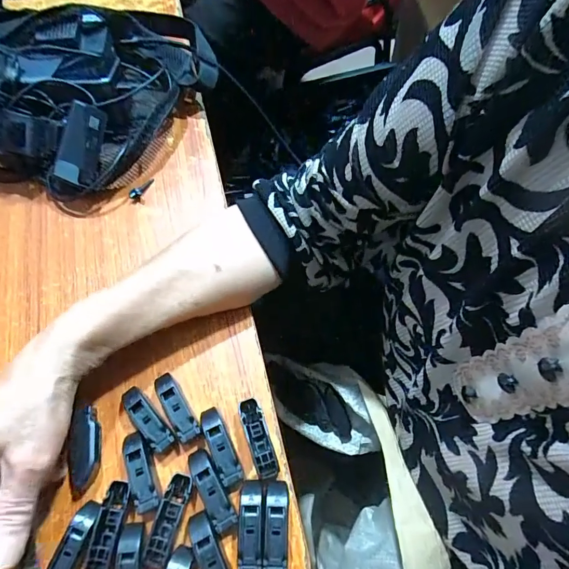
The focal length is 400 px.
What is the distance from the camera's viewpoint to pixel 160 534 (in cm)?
27.2

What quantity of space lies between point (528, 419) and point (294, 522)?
17.0 centimetres

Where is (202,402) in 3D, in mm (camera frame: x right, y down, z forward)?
(-65, 93, 317)

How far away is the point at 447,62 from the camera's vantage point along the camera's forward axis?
0.663ft

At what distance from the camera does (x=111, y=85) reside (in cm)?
39.4

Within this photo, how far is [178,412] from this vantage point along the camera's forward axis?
300 mm

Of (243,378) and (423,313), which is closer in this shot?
(423,313)

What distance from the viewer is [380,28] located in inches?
37.57

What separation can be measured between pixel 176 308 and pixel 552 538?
27.0 centimetres

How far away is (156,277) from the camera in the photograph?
301mm

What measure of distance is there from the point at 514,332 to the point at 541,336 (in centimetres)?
1.8

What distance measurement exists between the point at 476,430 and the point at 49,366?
0.282 m

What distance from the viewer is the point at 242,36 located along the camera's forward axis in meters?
0.791

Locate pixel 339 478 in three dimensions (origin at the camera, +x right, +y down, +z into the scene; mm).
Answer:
(89, 314, 648)

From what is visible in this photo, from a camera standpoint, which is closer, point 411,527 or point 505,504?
point 505,504

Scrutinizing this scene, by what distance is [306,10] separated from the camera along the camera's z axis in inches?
30.56

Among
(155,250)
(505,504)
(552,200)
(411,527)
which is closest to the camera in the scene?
(552,200)

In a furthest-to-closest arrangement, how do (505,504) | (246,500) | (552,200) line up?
(246,500) > (505,504) > (552,200)

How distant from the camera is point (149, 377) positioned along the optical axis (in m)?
0.324

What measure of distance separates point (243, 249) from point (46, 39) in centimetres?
31.9

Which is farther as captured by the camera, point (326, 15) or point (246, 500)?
point (326, 15)

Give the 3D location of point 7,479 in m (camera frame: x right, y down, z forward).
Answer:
(-0.163, 0.115, 0.236)

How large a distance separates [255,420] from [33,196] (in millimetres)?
315
